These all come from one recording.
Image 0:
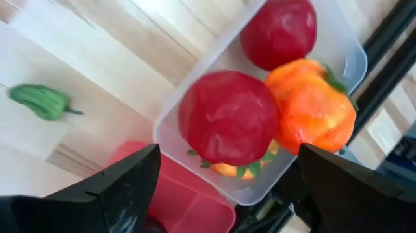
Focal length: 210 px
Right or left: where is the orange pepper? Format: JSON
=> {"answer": "right"}
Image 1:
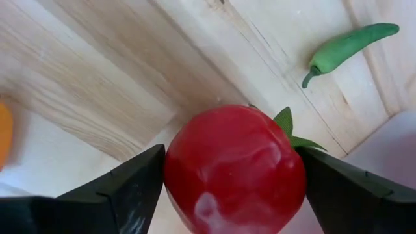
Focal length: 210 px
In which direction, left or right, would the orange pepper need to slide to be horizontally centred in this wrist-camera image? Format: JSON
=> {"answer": "right"}
